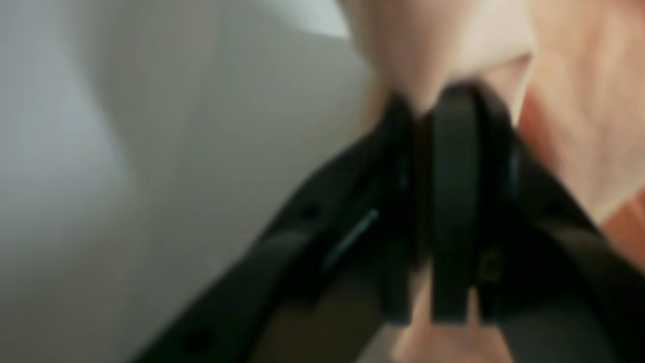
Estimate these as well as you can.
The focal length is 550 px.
Q: Can you tell if the surface at (117, 253) is more than 10cm away from the camera? Return a boolean.
A: True
Q: If you stretched a string from the surface at (611, 348) straight to the surface at (358, 75), how long would it be in cm? Number only.
A: 26.0
Q: Depth comparison between the surface at (89, 113) and the surface at (611, 348): which is farther?
A: surface at (89, 113)
Q: Under 55cm from the camera, the surface at (23, 271)? Return a boolean.
A: True
Q: What's the z-distance of the surface at (358, 75) from the camera in cm? Number only.
A: 30.5
Q: Camera-to-surface at (99, 152) range in cm? Number only.
A: 29.7
Q: What's the z-distance of the surface at (11, 1) from the camera in cm? Number only.
A: 35.7
